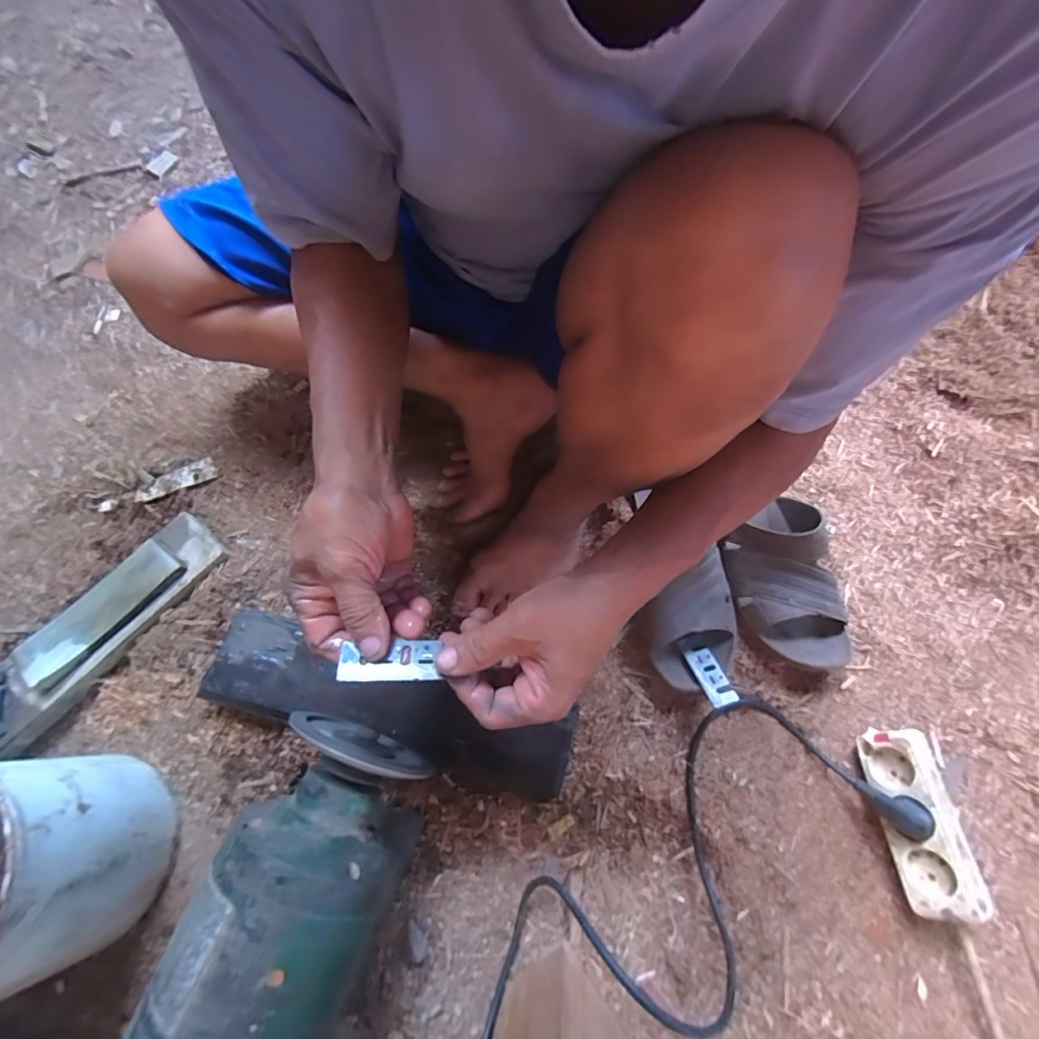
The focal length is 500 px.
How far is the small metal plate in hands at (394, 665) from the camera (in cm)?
32.1
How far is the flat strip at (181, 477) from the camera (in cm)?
62.9
